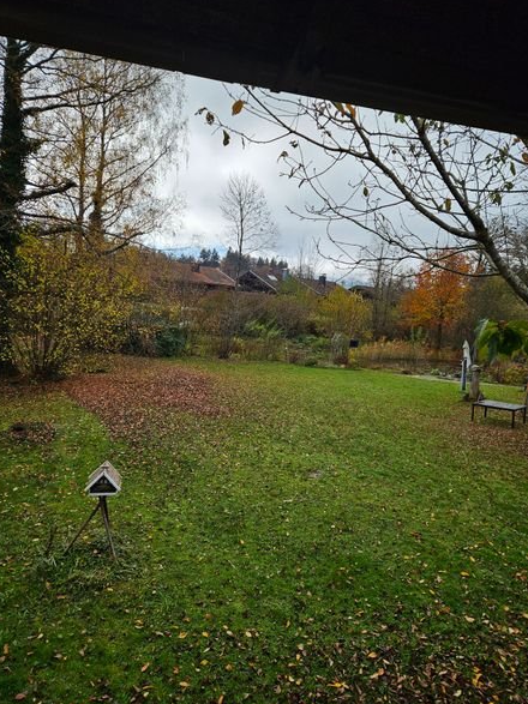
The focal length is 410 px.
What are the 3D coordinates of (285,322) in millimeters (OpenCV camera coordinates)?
(996, -1429, 19508)

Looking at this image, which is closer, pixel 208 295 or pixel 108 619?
pixel 108 619

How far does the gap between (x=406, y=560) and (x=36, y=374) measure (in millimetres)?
7983

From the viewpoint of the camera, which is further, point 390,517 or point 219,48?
point 390,517

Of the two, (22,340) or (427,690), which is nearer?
(427,690)

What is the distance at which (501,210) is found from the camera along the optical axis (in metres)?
2.17

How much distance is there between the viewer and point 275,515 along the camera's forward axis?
4.06m

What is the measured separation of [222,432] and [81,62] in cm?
769

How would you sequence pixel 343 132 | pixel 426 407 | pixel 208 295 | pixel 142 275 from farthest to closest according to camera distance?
pixel 208 295 > pixel 142 275 > pixel 426 407 > pixel 343 132

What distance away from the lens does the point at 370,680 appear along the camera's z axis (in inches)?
90.8

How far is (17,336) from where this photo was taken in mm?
8080

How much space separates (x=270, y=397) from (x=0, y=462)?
5.67m

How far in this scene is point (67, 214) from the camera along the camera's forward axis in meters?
10.3

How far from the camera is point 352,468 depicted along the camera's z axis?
542cm

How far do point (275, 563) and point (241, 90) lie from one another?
3237 millimetres

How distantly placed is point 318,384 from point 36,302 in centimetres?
731

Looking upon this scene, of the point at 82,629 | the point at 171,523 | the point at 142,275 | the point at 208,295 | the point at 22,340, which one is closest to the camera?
the point at 82,629

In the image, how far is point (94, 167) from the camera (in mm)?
11632

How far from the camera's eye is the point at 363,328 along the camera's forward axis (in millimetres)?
19707

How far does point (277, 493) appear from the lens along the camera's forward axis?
179 inches

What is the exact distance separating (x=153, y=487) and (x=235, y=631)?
2.19 metres

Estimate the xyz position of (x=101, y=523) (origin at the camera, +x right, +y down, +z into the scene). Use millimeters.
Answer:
(-1471, 1552, 3673)

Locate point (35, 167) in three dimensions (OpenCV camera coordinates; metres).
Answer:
(-5.34, -4.31, 9.41)
